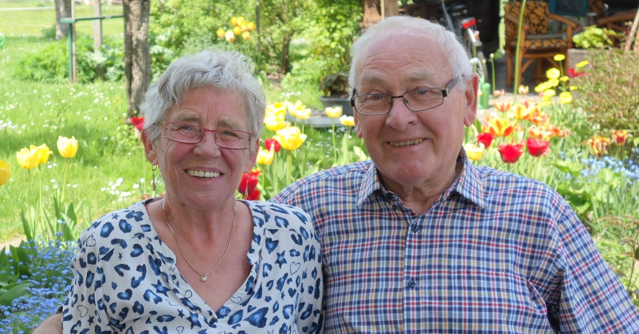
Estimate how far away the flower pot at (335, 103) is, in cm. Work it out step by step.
Opposite edges: (319, 98), (353, 115)
True size ≈ 41.7 cm
Size in the image = √((353 - 319)² + (115 - 98)²) = 38 px
Focal length ≈ 600 px
Distance = focal length × true size / size in the image = 600 × 41.7 / 38 = 658.4 cm
